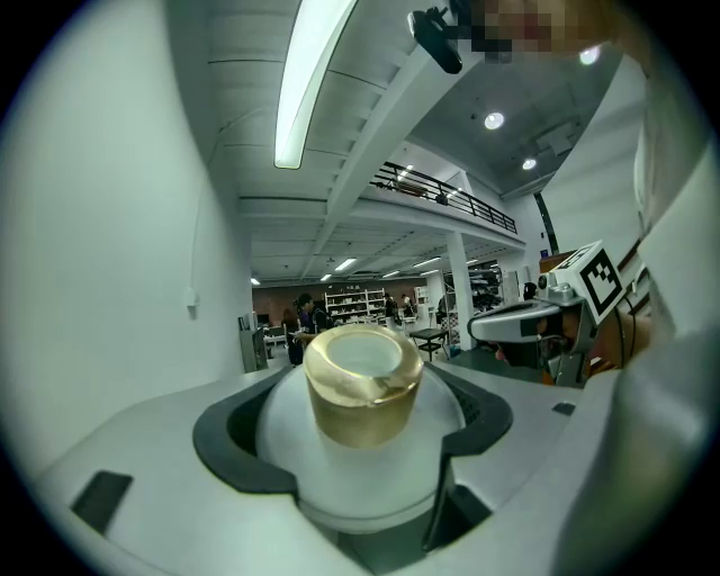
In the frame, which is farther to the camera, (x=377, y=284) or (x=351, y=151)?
(x=377, y=284)

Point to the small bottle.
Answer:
(358, 432)

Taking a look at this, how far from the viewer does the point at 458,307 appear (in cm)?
322.2

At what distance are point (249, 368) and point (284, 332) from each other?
3.152 m

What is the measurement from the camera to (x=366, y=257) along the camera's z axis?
5391 mm

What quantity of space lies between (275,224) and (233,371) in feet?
7.427

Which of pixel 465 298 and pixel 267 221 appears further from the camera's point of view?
pixel 465 298

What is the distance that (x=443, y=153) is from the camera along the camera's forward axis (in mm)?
3878

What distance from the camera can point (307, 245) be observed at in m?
3.753

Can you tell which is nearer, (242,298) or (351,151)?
(351,151)

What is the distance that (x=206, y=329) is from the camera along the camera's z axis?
0.864 metres

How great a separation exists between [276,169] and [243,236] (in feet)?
3.676

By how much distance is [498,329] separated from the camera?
0.506 feet

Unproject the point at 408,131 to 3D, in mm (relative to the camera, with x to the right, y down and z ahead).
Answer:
(355, -1134, 958)

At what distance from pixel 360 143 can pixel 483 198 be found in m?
6.344

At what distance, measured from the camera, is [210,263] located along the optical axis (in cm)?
101.1

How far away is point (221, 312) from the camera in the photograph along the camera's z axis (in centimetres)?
116.1

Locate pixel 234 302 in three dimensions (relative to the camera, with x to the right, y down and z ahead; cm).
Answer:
(-133.5, 16.6, 156.9)
